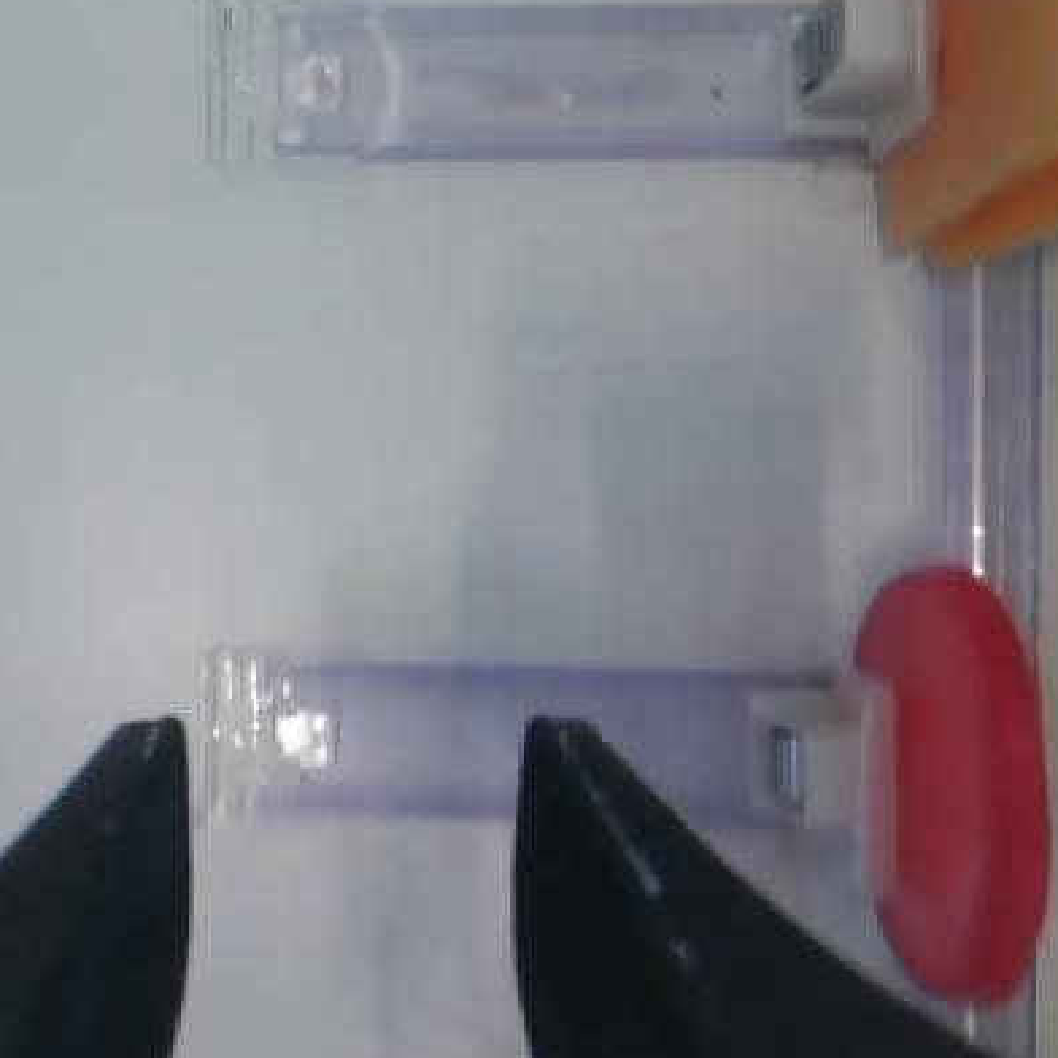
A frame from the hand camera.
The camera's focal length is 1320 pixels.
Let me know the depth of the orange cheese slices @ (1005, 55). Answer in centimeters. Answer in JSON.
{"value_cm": 23.8}
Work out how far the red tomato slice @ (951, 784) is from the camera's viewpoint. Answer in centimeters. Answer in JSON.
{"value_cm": 24.5}
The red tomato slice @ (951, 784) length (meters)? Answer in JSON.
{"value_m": 0.079}
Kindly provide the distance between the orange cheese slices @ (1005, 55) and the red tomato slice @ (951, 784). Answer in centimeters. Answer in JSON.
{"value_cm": 13.2}
